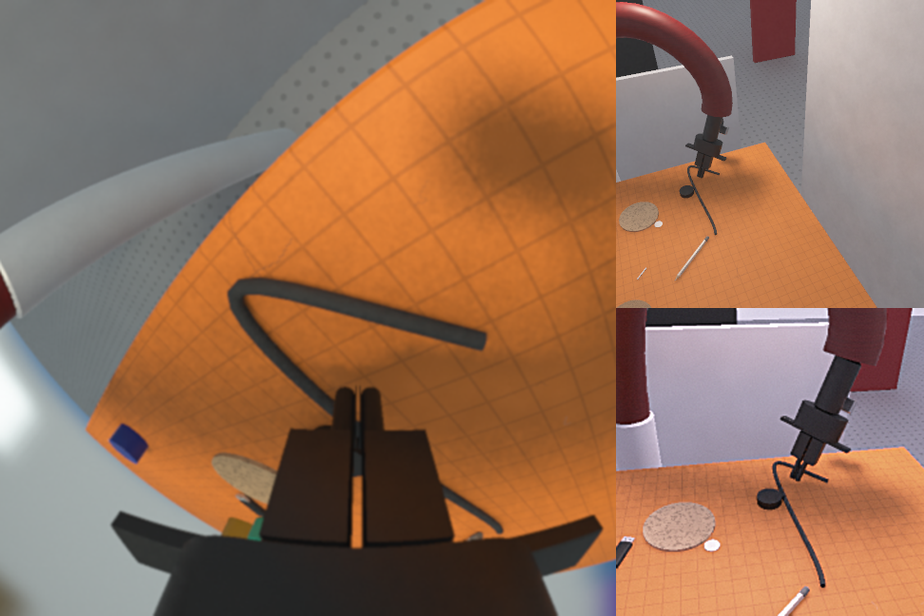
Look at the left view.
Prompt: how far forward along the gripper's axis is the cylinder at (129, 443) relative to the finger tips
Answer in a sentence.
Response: The forward offset of the cylinder at (129, 443) from the gripper's fingertips along the gripper's pointing direction is 10.8 cm.

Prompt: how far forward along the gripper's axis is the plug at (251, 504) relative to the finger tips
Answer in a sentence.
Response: The forward offset of the plug at (251, 504) from the gripper's fingertips along the gripper's pointing direction is 10.4 cm.

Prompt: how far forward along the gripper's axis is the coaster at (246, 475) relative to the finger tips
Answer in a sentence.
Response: The forward offset of the coaster at (246, 475) from the gripper's fingertips along the gripper's pointing direction is 7.7 cm.

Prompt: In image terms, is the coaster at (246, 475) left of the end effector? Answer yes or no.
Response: yes

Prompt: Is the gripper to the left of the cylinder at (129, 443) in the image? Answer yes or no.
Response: no

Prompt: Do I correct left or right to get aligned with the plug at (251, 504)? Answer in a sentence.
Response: Relative to the end effector, the plug at (251, 504) falls on the left.

